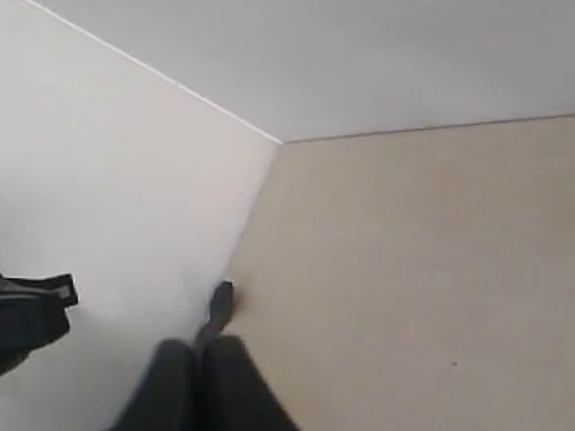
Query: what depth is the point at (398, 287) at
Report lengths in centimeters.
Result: 77.2
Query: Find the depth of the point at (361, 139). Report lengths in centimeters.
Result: 97.4
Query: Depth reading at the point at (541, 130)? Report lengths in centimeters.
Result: 70.6
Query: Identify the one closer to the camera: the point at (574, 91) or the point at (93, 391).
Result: point at (574, 91)
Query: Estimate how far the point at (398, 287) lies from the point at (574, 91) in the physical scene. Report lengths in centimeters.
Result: 23.8
